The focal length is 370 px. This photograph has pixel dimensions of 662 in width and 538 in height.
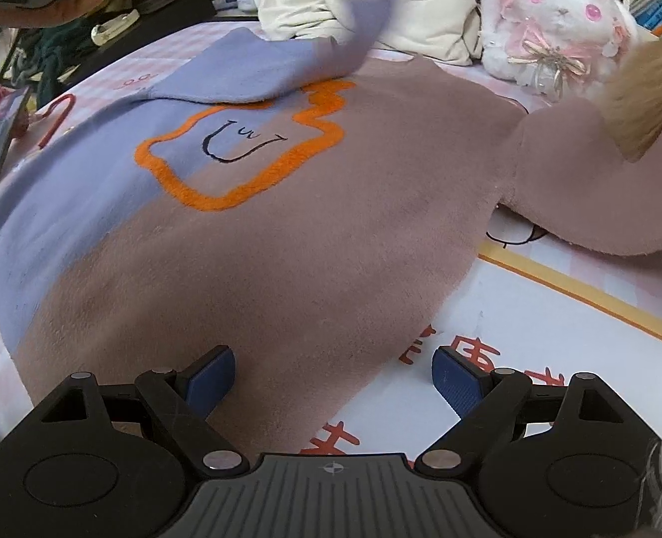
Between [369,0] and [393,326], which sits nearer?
[393,326]

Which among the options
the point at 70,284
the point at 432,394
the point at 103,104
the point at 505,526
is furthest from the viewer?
the point at 103,104

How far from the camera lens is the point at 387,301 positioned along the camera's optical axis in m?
0.170

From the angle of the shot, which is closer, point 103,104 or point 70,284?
point 70,284

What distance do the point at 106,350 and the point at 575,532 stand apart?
0.620 feet

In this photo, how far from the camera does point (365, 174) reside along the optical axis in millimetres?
229

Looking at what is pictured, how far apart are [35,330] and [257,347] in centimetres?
13.8

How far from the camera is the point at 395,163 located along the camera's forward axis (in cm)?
23.6

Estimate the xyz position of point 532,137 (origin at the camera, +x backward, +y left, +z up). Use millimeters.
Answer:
(-226, -143, 93)

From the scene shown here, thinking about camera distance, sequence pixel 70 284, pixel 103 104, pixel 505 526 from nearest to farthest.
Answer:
1. pixel 505 526
2. pixel 70 284
3. pixel 103 104

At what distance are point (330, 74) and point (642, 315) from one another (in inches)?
12.92

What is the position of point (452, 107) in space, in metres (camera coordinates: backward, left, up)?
(-0.282, -0.103, 0.136)

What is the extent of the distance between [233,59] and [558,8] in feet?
1.190

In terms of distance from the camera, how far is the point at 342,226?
202mm

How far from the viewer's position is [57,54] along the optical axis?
0.468 metres

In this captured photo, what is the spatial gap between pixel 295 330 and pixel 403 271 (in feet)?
0.195

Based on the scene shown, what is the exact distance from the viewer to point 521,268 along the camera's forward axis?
18.9cm

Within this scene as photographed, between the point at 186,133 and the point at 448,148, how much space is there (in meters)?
0.211

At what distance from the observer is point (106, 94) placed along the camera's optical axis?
40.3 centimetres

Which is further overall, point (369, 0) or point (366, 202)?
point (369, 0)

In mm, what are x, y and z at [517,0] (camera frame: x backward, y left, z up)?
(-274, -193, 276)

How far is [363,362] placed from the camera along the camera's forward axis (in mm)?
156

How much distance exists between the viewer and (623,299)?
0.170 metres
